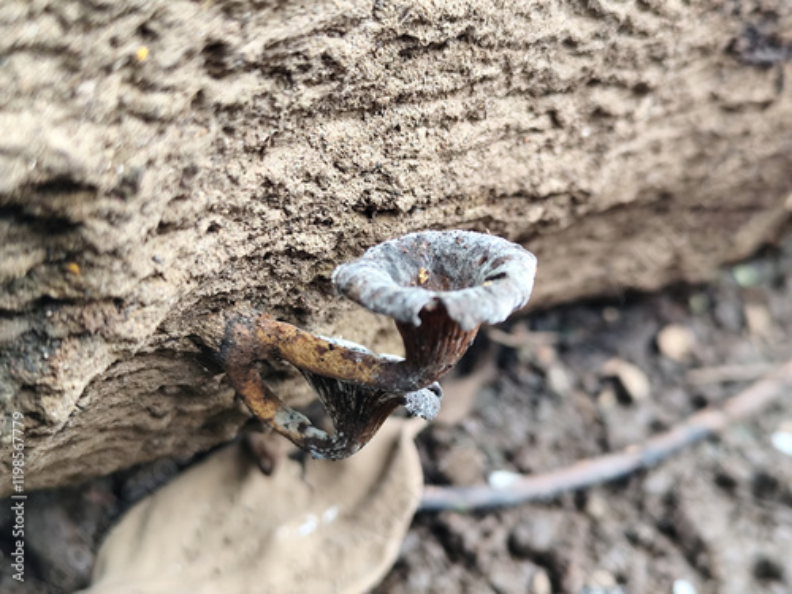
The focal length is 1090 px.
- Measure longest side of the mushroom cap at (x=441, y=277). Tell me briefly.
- Probably 2.9 centimeters.
